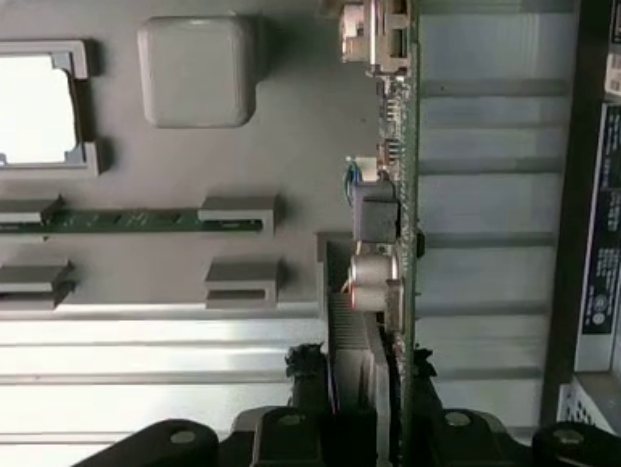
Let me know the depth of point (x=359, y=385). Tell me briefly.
Roughly 13.3 cm from the viewpoint.
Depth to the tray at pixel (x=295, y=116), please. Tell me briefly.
Around 30.8 cm.
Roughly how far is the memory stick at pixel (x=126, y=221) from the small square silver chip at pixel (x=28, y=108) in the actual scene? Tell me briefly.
About 6.9 cm.
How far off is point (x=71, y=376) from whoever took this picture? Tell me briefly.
Approximately 37.1 cm.
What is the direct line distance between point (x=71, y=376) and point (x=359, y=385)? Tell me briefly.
About 28.4 cm apart.
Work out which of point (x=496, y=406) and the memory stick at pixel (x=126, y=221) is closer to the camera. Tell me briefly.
Looks like the memory stick at pixel (x=126, y=221).
